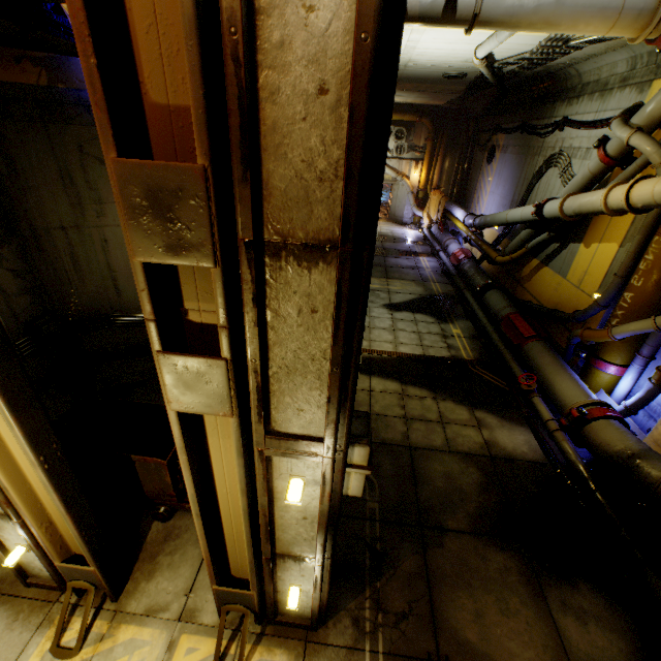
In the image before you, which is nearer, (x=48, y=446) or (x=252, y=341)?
(x=252, y=341)

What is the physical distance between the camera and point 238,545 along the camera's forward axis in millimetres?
3359

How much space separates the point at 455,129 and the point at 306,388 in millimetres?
24638

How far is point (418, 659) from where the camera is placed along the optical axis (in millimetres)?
3689

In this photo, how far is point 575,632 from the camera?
157 inches

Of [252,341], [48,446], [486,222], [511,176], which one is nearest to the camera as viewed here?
[252,341]

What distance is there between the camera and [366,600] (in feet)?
13.6

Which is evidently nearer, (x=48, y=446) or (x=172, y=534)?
(x=48, y=446)

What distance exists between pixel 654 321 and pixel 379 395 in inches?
204

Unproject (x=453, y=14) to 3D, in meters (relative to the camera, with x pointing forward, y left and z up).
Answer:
(5.00, -1.87, 4.77)

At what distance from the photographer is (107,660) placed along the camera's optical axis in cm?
353

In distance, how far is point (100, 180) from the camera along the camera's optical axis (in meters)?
5.78

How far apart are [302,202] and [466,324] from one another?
10.3 meters

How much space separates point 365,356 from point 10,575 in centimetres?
718

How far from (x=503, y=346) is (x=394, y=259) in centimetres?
837

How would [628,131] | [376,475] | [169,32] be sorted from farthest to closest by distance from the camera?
[628,131] → [376,475] → [169,32]

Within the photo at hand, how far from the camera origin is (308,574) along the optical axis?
3.33 meters

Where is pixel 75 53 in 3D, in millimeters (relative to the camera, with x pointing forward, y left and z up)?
(4652, 3584, 3904)

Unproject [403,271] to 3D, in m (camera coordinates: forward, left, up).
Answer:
(14.94, -3.29, 2.68)

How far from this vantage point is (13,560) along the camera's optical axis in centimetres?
351

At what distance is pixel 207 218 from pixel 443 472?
5837 millimetres

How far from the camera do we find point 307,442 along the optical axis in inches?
90.7

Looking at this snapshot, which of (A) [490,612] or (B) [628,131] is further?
(B) [628,131]
